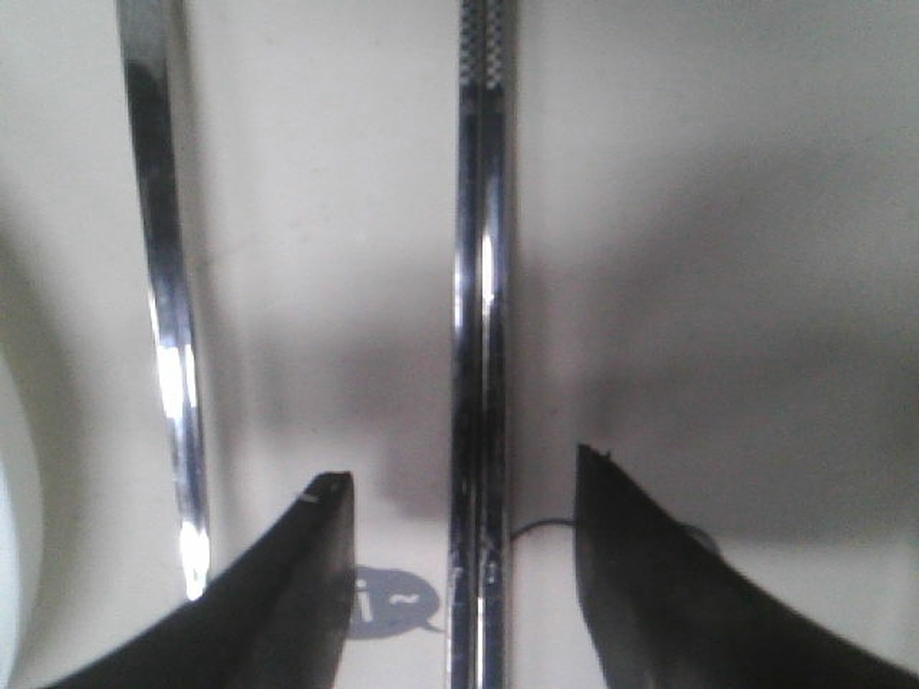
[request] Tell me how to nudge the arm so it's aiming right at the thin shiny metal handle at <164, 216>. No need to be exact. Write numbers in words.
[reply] left: five centimetres, up: five centimetres
